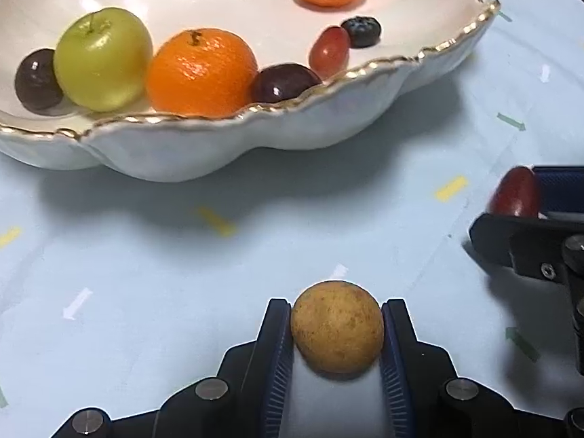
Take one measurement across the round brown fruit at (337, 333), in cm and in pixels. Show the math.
Real size ~ 2.6 cm
Edges: (337, 280), (337, 373)
Apparent size = 373 - 280 = 93 px
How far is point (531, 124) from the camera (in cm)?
18.9
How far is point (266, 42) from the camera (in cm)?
21.2
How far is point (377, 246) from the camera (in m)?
0.15
